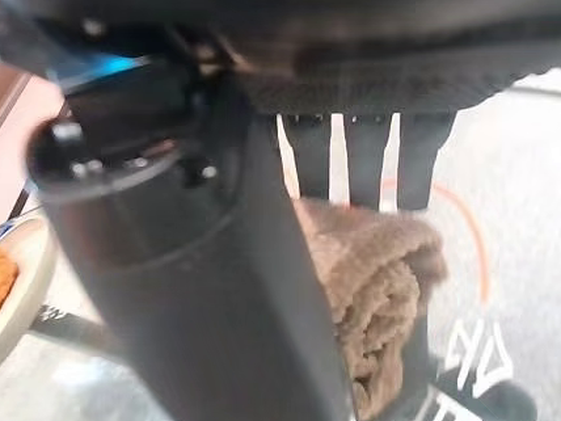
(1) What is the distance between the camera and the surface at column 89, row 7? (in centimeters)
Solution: 5.1
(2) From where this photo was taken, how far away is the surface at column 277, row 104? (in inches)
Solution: 2.6
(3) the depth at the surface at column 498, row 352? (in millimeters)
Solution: 150
